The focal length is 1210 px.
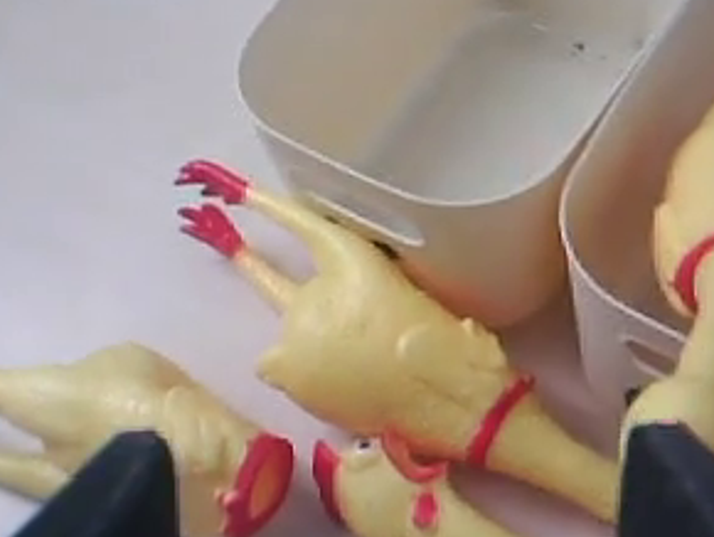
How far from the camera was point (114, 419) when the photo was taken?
1.887 feet

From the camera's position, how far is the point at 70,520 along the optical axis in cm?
9.8

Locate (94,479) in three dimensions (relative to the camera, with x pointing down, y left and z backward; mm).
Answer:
(18, 22, -106)

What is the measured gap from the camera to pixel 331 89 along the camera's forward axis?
26.83 inches

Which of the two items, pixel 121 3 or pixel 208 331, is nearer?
pixel 208 331

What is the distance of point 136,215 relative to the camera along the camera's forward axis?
0.74 metres

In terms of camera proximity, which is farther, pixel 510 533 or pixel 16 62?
pixel 16 62

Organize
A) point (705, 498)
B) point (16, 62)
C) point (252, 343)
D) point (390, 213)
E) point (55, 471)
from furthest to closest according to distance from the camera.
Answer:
1. point (16, 62)
2. point (252, 343)
3. point (55, 471)
4. point (390, 213)
5. point (705, 498)

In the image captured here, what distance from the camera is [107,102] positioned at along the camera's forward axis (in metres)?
0.79

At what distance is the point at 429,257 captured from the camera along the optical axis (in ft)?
1.92

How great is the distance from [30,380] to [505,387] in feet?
0.75

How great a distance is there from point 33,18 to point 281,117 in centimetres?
29.0

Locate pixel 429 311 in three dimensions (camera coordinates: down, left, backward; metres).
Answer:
(0.021, -0.035, -0.584)

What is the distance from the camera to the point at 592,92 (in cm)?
72.9

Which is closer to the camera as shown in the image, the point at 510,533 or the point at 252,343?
the point at 510,533

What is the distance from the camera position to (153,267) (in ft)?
2.35

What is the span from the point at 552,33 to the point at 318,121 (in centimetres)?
17.9

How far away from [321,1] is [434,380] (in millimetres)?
214

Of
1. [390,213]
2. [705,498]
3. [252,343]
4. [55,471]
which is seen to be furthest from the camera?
[252,343]

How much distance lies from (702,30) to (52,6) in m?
0.47

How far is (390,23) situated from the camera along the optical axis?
0.70 metres

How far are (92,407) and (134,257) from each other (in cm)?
15.8

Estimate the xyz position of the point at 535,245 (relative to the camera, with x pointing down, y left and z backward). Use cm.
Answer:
(-1.1, -8.5, -57.3)
